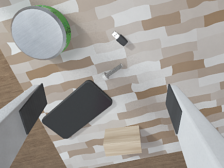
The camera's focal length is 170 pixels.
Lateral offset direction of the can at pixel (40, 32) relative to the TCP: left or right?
Left.
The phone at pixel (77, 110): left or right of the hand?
Left.
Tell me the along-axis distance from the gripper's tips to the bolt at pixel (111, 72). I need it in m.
0.193 m.
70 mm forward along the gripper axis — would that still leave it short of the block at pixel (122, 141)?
Yes.
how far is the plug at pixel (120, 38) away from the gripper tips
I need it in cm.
19.7 cm.
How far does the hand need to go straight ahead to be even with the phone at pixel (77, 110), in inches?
7.5 in.
